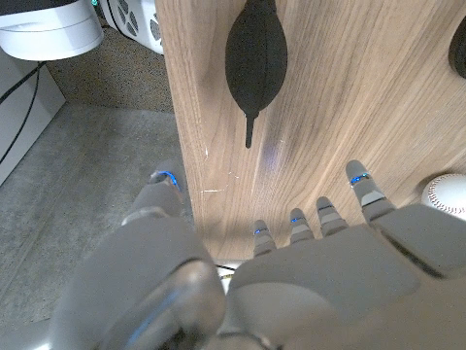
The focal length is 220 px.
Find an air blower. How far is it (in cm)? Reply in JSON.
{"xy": [255, 60], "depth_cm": 16.9}
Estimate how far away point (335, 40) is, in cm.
19.6
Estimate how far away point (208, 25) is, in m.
0.188
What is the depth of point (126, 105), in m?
1.246
